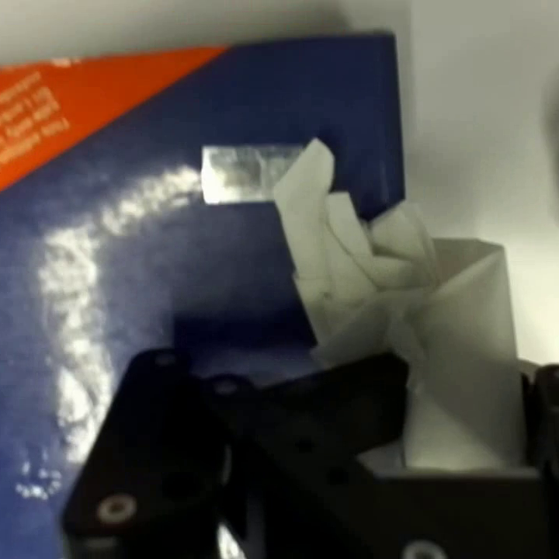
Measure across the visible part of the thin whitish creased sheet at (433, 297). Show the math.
Physical size ≈ 4.9 cm
Endpoints: (312, 328), (507, 279)
Size in the image = √((507 − 312)² + (328 − 279)²) = 201 px
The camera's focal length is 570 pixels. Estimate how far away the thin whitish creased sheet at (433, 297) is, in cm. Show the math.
Distance = focal length × physical size / size in the image = 570 × 4.9 / 201 = 13.9 cm
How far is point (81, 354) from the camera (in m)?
0.152
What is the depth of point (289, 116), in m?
0.140
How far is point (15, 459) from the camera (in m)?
0.159
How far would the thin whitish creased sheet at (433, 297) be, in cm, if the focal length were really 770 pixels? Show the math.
Distance = focal length × physical size / size in the image = 770 × 4.9 / 201 = 18.8 cm
